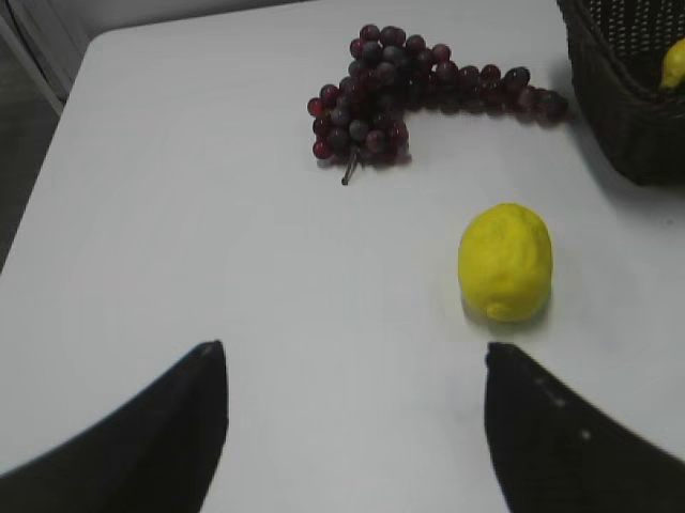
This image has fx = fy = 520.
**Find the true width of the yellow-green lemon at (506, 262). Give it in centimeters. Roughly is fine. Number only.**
6

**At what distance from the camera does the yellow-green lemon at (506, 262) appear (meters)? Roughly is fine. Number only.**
0.33

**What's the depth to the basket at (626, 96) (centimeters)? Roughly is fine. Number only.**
36

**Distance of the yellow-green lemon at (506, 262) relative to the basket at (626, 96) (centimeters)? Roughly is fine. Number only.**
14

